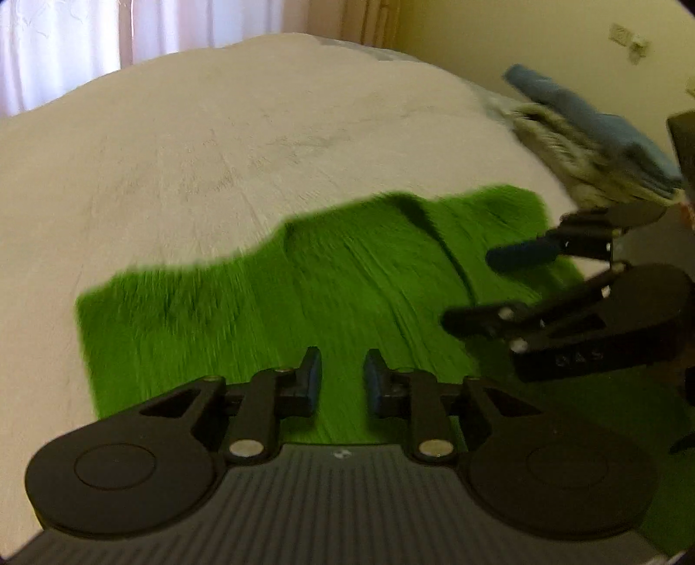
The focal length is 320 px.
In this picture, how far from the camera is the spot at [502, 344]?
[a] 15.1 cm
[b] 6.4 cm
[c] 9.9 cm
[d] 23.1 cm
[a]
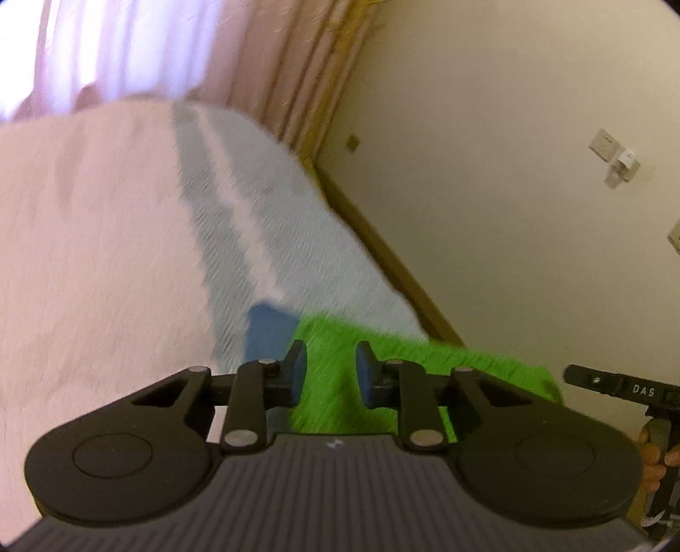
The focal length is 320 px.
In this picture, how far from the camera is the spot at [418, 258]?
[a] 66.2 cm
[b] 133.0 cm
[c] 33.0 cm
[b]
